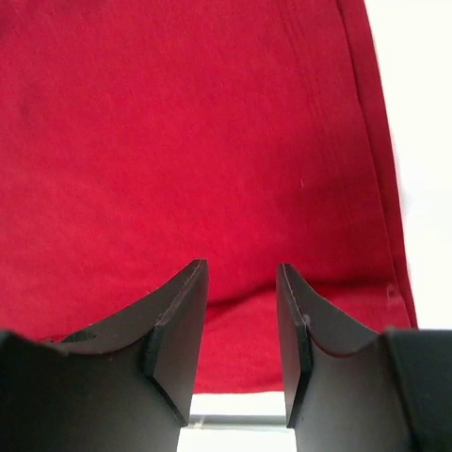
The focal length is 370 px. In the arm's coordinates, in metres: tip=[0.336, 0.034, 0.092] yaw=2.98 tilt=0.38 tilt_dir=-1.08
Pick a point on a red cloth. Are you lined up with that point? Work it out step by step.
Red cloth: at (137, 138)
Going straight down, the gripper lands at: (279, 185)
Gap right in the image: about -0.085 m
Gap up in the image: about 0.023 m
Image right, in the arm's axes = (cos(yaw), sin(yaw)) = (cos(2.98), sin(2.98)) = (-0.987, 0.161)
Image up, in the arm's axes = (-sin(yaw), cos(yaw)) = (-0.161, -0.987)
Move = gap right * image right + gap up * image up = -0.085 * (-0.987, 0.161) + 0.023 * (-0.161, -0.987) = (0.080, -0.036) m
Target = tip + move = (0.336, 0.034) + (0.080, -0.036) = (0.416, -0.002) m
Distance to move = sqrt(0.080^2 + (-0.036)^2) = 0.088 m
Lined up (within 0.02 m)? 0.088 >= 0.02, so no
